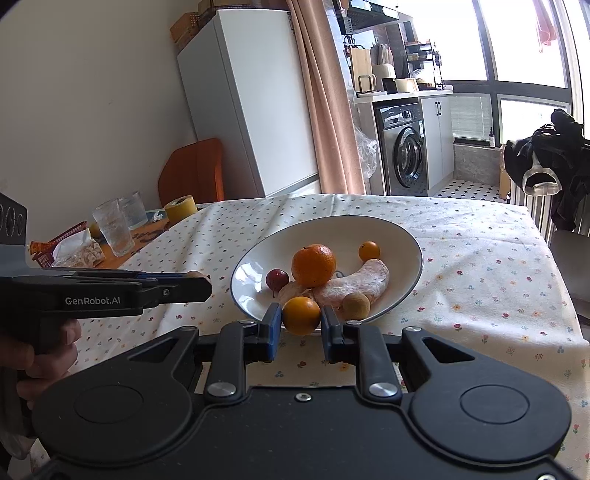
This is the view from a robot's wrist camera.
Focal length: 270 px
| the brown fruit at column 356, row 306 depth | 21.5 centimetres |
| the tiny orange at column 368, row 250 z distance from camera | 31.1 centimetres |
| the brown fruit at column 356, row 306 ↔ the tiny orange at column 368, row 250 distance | 11.0 centimetres |
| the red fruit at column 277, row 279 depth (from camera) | 30.2 centimetres |
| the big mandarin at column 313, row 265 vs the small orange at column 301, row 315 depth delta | 12.8 centimetres |
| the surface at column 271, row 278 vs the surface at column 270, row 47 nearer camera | The surface at column 271, row 278 |
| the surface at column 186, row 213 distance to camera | 62.6 centimetres |
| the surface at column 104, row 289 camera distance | 11.0 centimetres |
